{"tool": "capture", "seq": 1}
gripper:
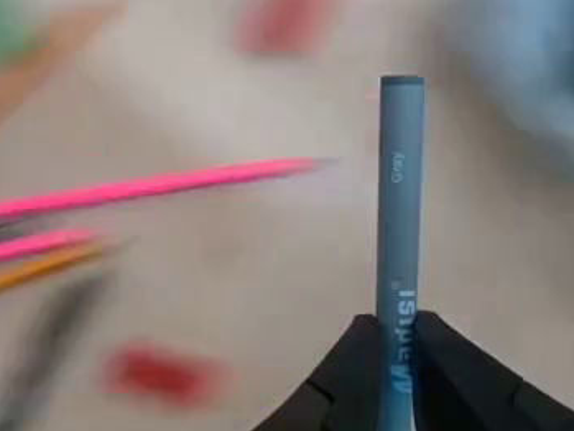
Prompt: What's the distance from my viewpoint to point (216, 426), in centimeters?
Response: About 26.4 cm

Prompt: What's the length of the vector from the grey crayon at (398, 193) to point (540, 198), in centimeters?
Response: About 19.7 cm

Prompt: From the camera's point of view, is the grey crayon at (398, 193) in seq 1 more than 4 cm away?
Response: Yes

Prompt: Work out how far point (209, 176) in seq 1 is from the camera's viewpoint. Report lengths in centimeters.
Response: About 26.6 cm

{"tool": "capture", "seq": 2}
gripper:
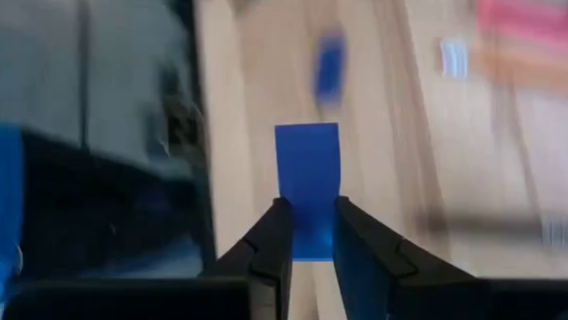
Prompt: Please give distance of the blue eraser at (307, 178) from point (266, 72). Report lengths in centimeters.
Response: About 19.0 cm

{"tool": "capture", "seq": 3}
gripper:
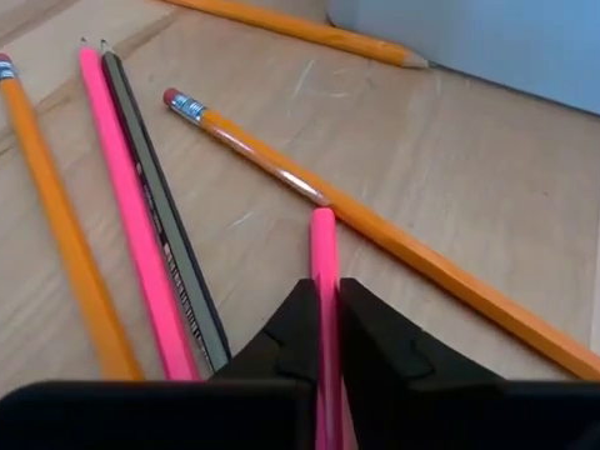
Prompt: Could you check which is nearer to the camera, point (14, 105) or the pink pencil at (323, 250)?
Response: The pink pencil at (323, 250)

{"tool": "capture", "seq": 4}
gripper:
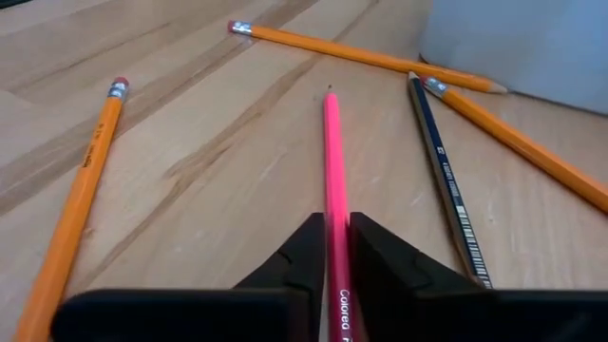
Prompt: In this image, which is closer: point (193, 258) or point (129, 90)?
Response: Point (193, 258)

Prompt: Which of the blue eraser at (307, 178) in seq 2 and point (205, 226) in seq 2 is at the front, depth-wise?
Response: The blue eraser at (307, 178) in seq 2

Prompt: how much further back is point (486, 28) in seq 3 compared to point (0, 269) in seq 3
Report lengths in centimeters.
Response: About 3.7 cm

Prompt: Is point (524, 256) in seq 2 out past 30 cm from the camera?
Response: No

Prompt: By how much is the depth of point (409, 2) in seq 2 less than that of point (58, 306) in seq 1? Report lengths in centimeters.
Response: 5.1 cm

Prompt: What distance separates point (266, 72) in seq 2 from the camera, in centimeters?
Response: About 27.1 cm

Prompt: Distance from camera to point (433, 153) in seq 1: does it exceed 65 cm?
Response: No

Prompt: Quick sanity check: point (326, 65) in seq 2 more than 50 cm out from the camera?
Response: No

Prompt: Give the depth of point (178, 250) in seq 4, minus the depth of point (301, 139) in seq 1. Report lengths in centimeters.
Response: -19.3 cm

